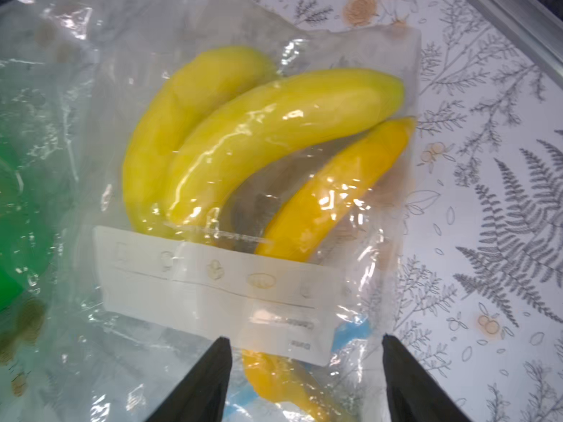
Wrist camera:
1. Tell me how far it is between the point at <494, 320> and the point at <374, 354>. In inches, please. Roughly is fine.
3 inches
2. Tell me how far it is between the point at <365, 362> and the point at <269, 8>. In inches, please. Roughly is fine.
12 inches
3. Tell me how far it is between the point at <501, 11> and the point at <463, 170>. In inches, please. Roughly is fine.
5 inches
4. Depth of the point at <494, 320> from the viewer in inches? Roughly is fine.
6 inches
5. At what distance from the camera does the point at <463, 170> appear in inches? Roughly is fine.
7 inches
